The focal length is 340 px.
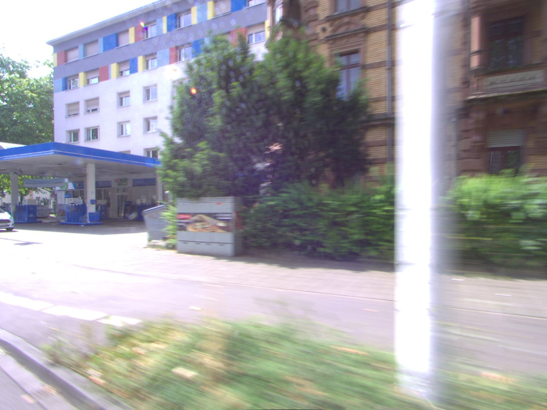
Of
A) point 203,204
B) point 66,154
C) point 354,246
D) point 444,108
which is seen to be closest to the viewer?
point 444,108

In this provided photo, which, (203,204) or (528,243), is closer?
(528,243)

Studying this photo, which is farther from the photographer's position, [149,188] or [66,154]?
[149,188]

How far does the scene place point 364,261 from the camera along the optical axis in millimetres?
7869

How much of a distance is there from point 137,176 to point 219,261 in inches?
1073

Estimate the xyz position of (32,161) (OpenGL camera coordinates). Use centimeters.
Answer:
(-1699, 293, -2442)

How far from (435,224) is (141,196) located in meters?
33.6

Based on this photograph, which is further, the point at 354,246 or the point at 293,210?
the point at 293,210

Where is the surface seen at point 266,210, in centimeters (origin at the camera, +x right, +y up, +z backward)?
(-17, -14, -862)

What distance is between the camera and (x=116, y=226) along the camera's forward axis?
23400 mm

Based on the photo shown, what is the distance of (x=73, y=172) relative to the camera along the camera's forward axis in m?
32.4

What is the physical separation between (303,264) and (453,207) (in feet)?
19.9

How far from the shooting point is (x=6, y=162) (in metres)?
26.6

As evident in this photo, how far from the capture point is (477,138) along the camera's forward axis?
11.3 m

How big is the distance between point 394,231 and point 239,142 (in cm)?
448

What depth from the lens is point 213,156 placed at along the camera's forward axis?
898 cm

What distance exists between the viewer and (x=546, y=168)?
10621mm

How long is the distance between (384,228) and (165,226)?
27.2 ft

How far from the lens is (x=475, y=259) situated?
674 cm

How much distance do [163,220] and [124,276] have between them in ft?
18.4

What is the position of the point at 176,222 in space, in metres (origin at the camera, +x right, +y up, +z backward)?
(-2.91, -0.51, -10.25)

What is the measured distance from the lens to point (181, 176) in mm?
9820

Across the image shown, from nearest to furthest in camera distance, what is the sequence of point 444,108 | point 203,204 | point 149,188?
point 444,108, point 203,204, point 149,188
